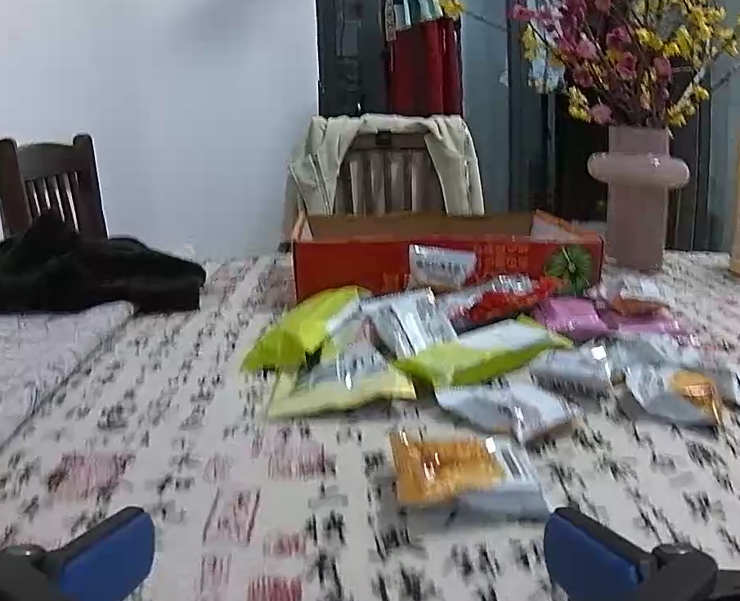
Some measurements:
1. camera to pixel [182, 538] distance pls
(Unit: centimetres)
24.9cm
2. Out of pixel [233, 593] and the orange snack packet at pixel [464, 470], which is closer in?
pixel [233, 593]
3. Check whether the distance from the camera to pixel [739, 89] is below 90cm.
nope
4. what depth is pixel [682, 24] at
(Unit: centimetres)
67.4cm
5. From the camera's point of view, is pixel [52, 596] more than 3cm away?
yep
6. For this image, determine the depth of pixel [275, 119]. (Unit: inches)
79.7in
